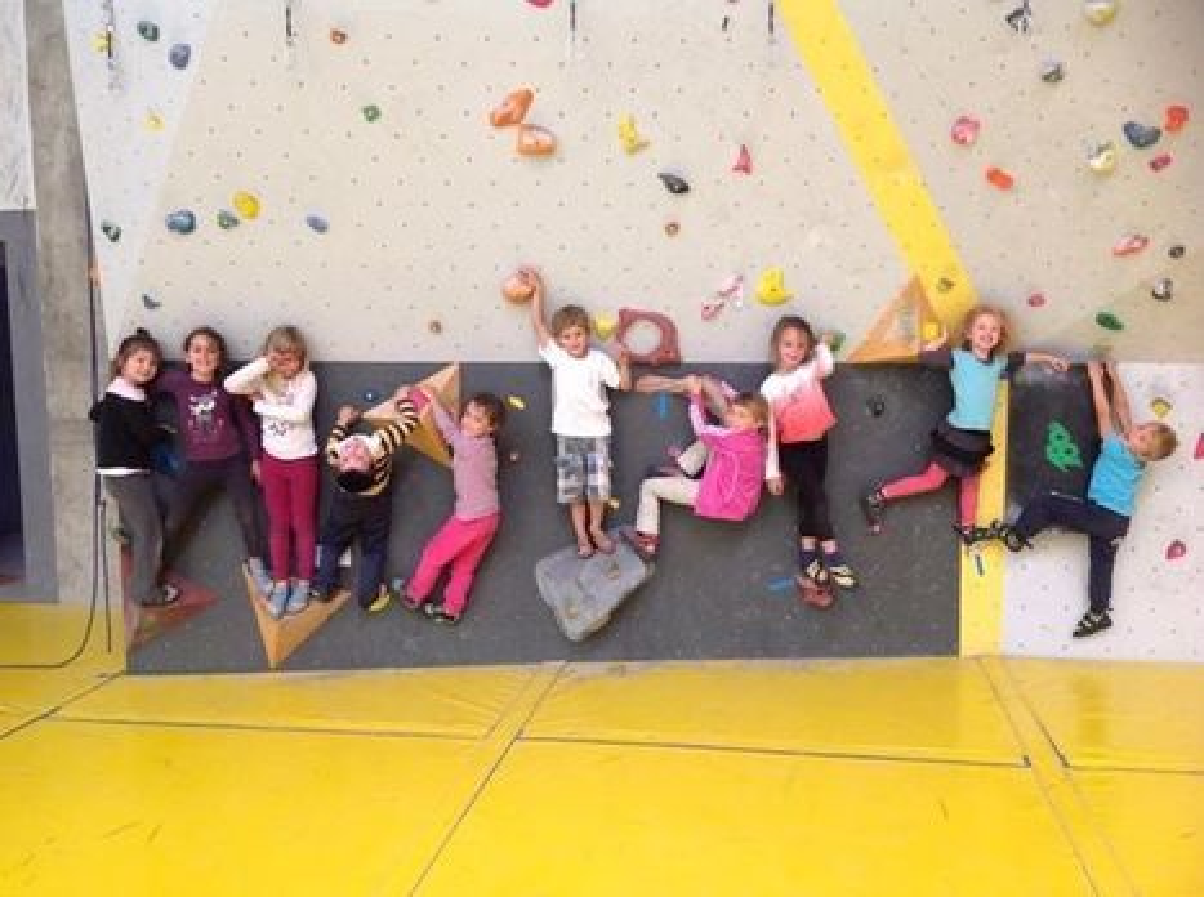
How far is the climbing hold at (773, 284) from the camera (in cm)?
364.1
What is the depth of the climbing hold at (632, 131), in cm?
355.3
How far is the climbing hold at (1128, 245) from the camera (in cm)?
354.9
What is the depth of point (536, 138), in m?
3.547
